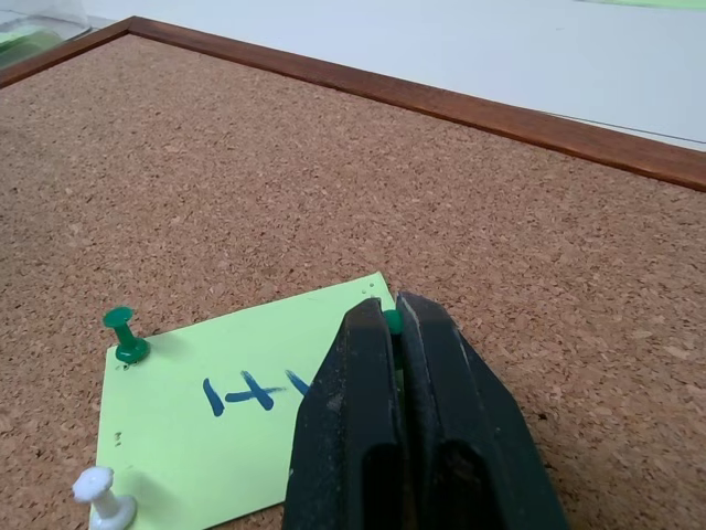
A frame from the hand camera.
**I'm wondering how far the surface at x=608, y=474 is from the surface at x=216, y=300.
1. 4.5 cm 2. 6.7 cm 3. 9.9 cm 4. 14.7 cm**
3

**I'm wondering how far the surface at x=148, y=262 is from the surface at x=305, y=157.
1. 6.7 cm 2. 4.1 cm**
1

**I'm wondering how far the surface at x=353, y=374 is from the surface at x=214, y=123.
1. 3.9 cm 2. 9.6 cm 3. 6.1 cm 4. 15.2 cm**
4

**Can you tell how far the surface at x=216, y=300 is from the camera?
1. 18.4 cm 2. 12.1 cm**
2

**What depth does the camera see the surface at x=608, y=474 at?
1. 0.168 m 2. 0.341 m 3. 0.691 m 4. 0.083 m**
4

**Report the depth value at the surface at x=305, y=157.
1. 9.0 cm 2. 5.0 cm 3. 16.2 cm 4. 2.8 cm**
3

